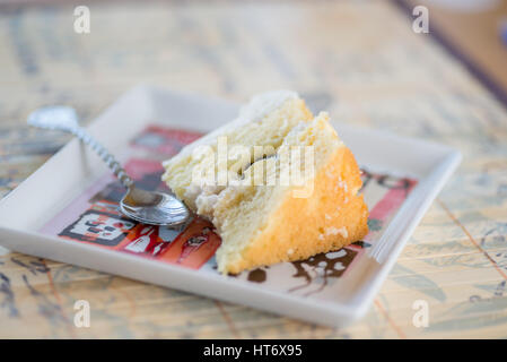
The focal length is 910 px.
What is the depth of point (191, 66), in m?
0.557
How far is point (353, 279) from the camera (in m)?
0.357
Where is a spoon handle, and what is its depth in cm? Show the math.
Position in the image: (73, 128)
Endpoints: (41, 108), (133, 182)
Size in pixels = sqrt((133 - 41)^2 + (182 - 108)^2) = 118 px
Real size ≈ 5.9 cm
Depth = focal length * real size / size in pixels = 910 * 5.9 / 118 = 45.5 cm
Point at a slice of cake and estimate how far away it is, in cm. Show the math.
Position in the image: (271, 183)
Endpoints: (167, 161), (366, 208)
Size in pixels = sqrt((366 - 167)^2 + (208 - 161)^2) = 204 px
Real size ≈ 8.4 cm
Depth = focal length * real size / size in pixels = 910 * 8.4 / 204 = 37.5 cm
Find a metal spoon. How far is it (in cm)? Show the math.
Position in the image: (133, 195)
Endpoints: (41, 108), (177, 225)
Size in pixels = sqrt((177 - 41)^2 + (225 - 108)^2) = 179 px
Real size ≈ 7.8 cm
Depth = focal length * real size / size in pixels = 910 * 7.8 / 179 = 39.7 cm
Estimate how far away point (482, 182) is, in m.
0.441
